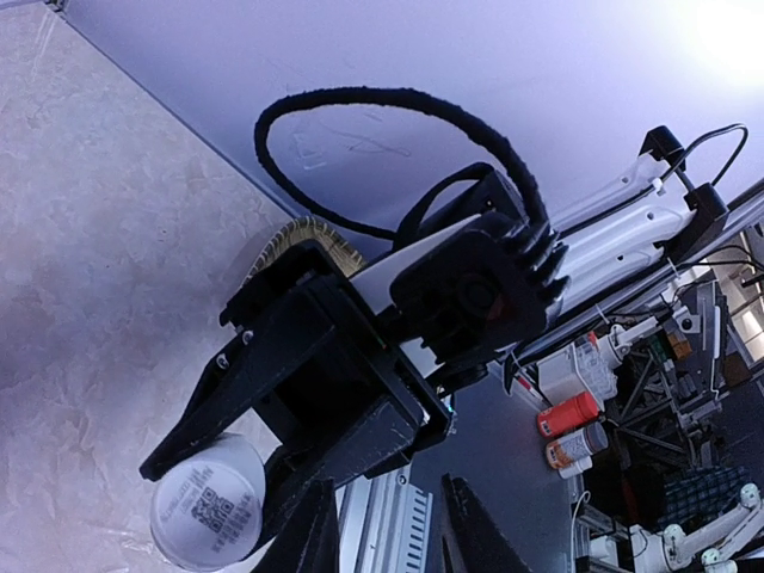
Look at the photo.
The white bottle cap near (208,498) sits 4.4 centimeters from the gripper's fingertips.
